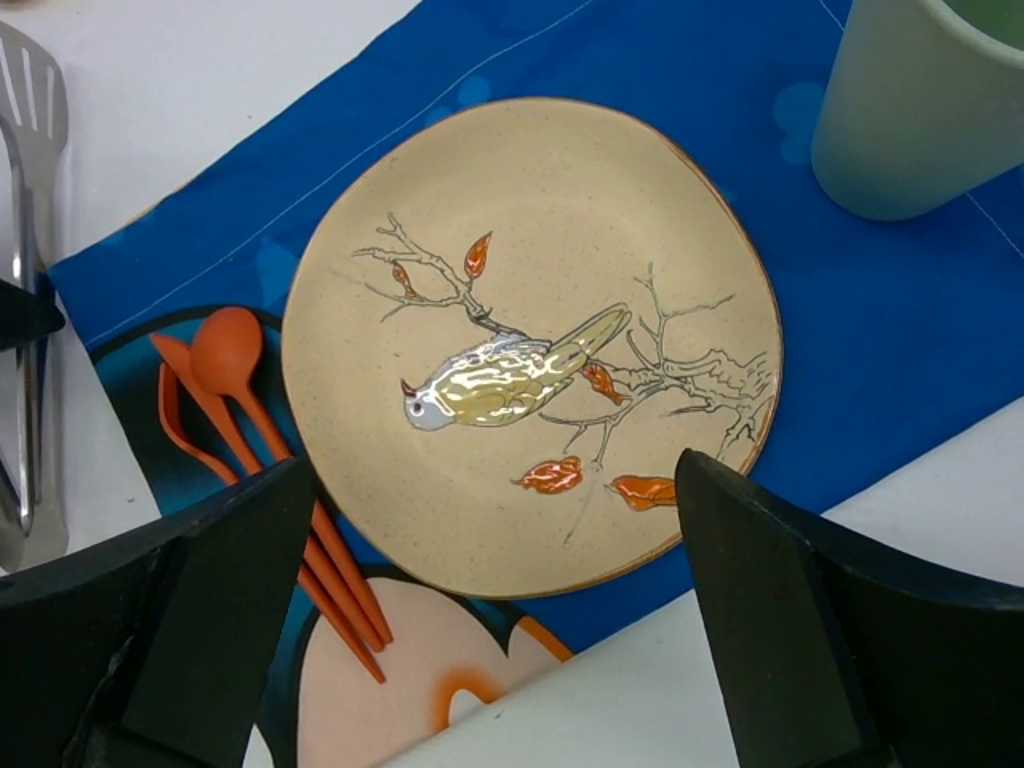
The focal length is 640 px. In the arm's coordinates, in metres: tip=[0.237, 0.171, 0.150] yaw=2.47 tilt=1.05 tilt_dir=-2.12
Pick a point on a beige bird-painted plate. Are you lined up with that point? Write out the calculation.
Beige bird-painted plate: at (532, 312)
Spot straight below the gripper: (560, 478)
Gap right in the image ≈ -0.011 m
Gap up in the image ≈ 0.070 m
Image right, in the arm's axes = (cos(yaw), sin(yaw)) = (cos(2.47), sin(2.47)) = (-0.783, 0.622)
Image up, in the arm's axes = (-sin(yaw), cos(yaw)) = (-0.622, -0.783)
Move = gap right * image right + gap up * image up = -0.011 * (-0.783, 0.622) + 0.070 * (-0.622, -0.783) = (-0.035, -0.062) m
New position = tip + move = (0.237, 0.171) + (-0.035, -0.062) = (0.202, 0.109) m
Distance to move = sqrt((-0.035)^2 + (-0.062)^2) = 0.071 m
Lined up (within 0.02 m)? 0.071 >= 0.02, so no
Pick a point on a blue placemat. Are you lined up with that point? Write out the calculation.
Blue placemat: at (901, 312)
Spot straight below the gripper: (560, 478)
Gap right in the image ≈ 0.135 m
Gap up in the image ≈ 0.063 m
Image right, in the arm's axes = (cos(yaw), sin(yaw)) = (cos(2.47), sin(2.47)) = (-0.783, 0.622)
Image up, in the arm's axes = (-sin(yaw), cos(yaw)) = (-0.622, -0.783)
Move = gap right * image right + gap up * image up = 0.135 * (-0.783, 0.622) + 0.063 * (-0.622, -0.783) = (-0.145, 0.035) m
New position = tip + move = (0.237, 0.171) + (-0.145, 0.035) = (0.092, 0.206) m
Distance to move = sqrt((-0.145)^2 + 0.035^2) = 0.149 m
Lined up (within 0.02 m)? 0.149 >= 0.02, so no
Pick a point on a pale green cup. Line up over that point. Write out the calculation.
Pale green cup: at (922, 112)
Spot straight below the gripper: (560, 478)
Gap right in the image ≈ 0.112 m
Gap up in the image ≈ 0.094 m
Image right, in the arm's axes = (cos(yaw), sin(yaw)) = (cos(2.47), sin(2.47)) = (-0.783, 0.622)
Image up, in the arm's axes = (-sin(yaw), cos(yaw)) = (-0.622, -0.783)
Move = gap right * image right + gap up * image up = 0.112 * (-0.783, 0.622) + 0.094 * (-0.622, -0.783) = (-0.146, -0.004) m
New position = tip + move = (0.237, 0.171) + (-0.146, -0.004) = (0.091, 0.167) m
Distance to move = sqrt((-0.146)^2 + (-0.004)^2) = 0.146 m
Lined up before moving (within 0.02 m)? 0.146 >= 0.02, so no
